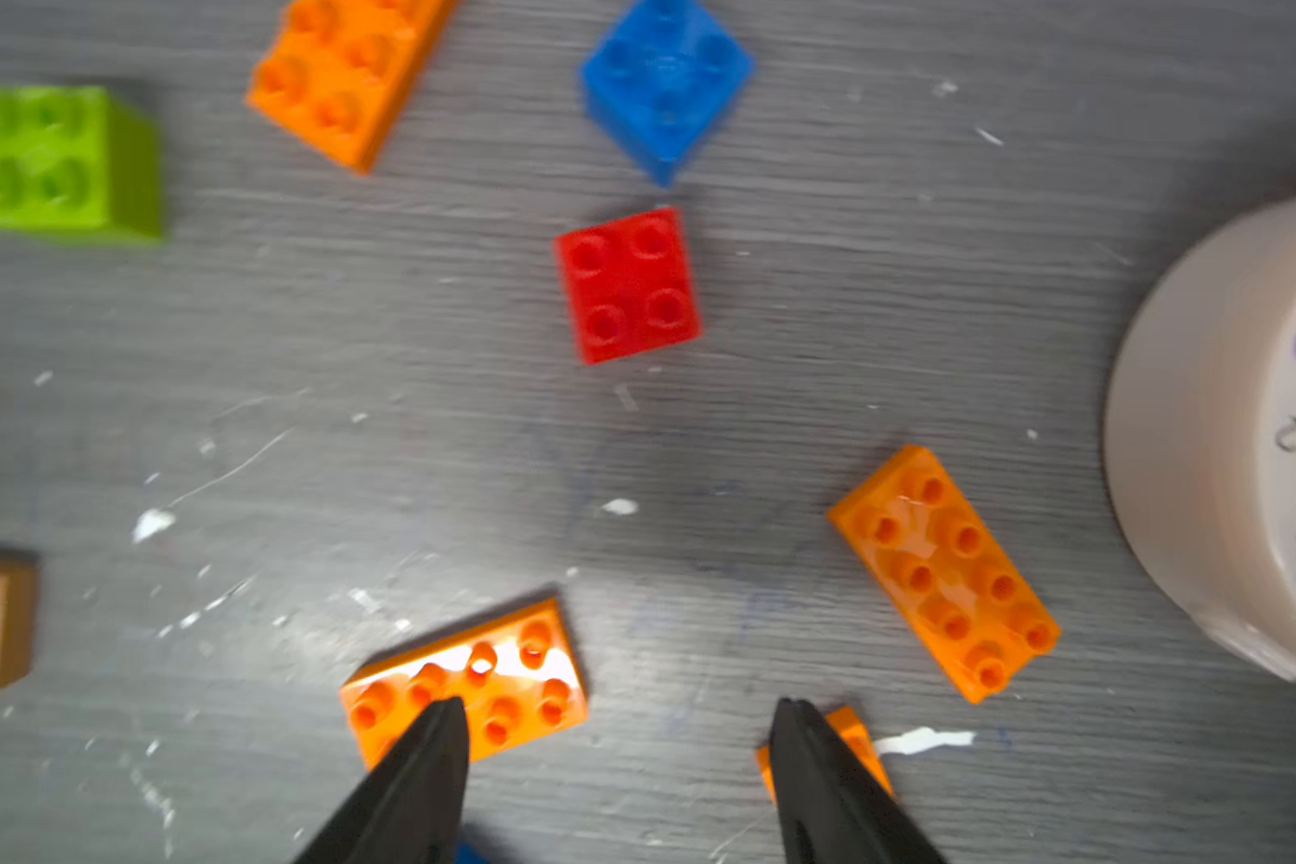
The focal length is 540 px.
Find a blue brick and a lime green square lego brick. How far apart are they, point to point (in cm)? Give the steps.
Blue brick: pixel (666, 72), depth ≈ 13.0 cm
Lime green square lego brick: pixel (64, 179), depth ≈ 13.3 cm
Offset across the image ≈ 15.0 cm
Depth offset = 13.3 - 13.0 = 0.3 cm
Distance = √(offset across the image² + depth offset²) = √(15.0² + 0.3²) = 15.0 cm
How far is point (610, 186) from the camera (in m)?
0.151
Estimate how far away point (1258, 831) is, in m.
0.157
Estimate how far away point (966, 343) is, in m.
0.152
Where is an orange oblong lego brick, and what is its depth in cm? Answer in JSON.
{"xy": [510, 666], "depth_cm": 14.8}
